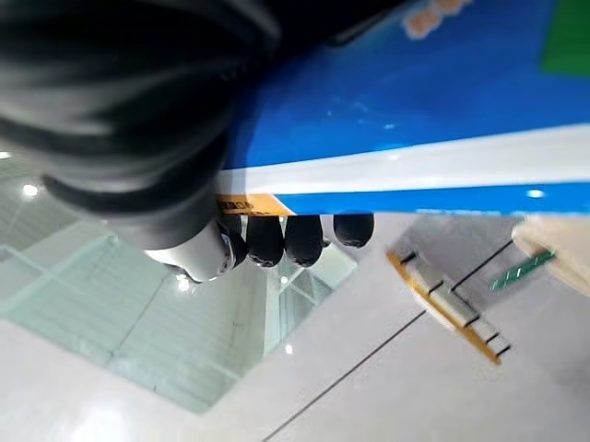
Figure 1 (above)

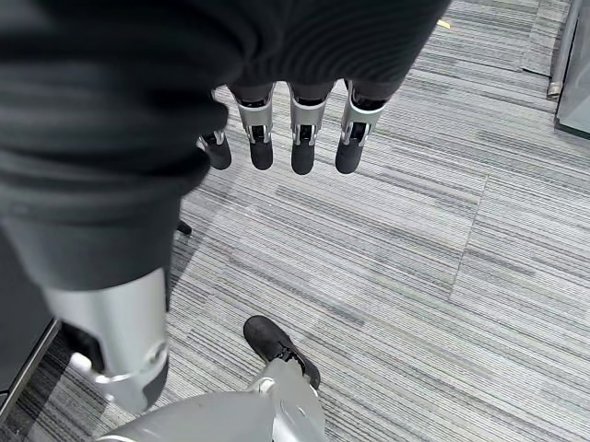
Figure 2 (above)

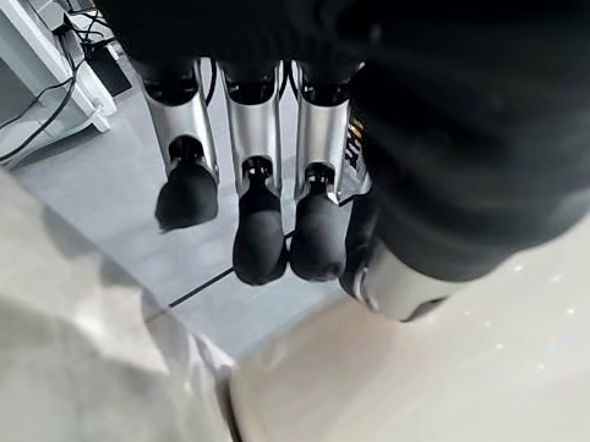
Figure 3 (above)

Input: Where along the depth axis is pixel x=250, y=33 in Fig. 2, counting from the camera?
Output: around 60 mm
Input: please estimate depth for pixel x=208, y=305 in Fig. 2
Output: around 633 mm
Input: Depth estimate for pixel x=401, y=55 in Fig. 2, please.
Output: around 77 mm
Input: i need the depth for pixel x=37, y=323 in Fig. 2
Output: around 400 mm
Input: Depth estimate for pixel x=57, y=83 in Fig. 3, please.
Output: around 597 mm
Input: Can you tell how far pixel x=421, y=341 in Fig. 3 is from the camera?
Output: around 129 mm
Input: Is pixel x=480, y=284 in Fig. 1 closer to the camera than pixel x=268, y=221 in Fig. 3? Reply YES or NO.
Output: NO
